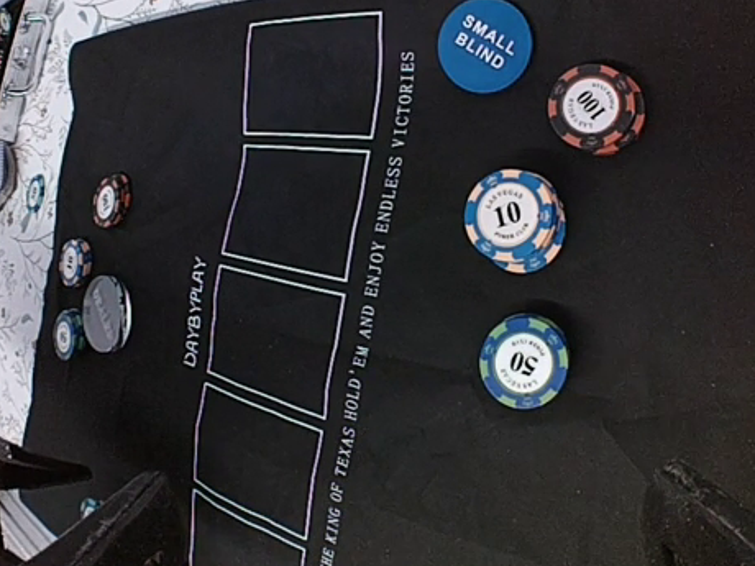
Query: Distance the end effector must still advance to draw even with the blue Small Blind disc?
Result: 21.3 cm
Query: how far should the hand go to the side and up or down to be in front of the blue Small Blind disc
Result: right: 3.8 cm; up: 5.3 cm
